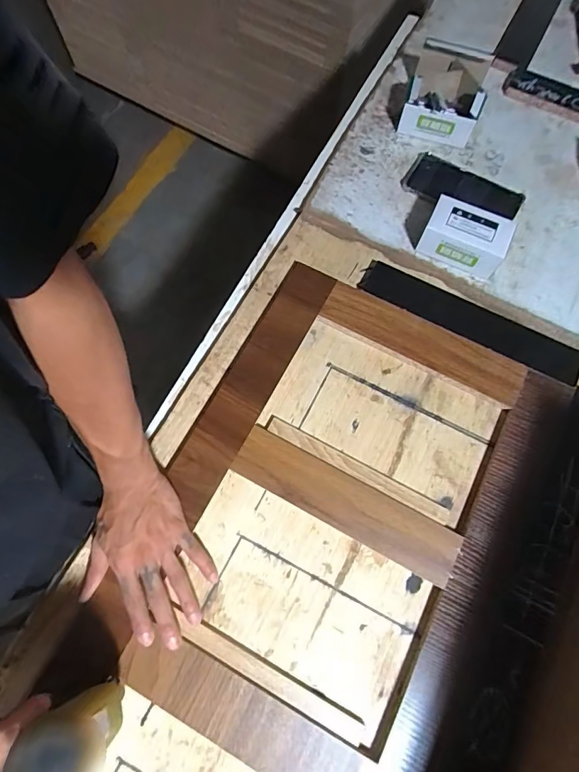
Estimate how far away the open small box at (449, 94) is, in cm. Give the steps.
Endpoints: (460, 49), (432, 143)
Physical span ≈ 15.2 cm
Span in the image = √((460 - 432)² + (143 - 49)²) = 98 px
Focal length ≈ 430 px
Distance = focal length × physical span / span in the image = 430 × 15.2 / 98 = 66.7 cm
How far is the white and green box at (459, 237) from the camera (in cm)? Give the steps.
Endpoints: (428, 220), (506, 253)
Physical span ≈ 11.6 cm
Span in the image = √((506 - 428)² + (253 - 220)²) = 85 px
Distance = focal length × physical span / span in the image = 430 × 11.6 / 85 = 58.7 cm
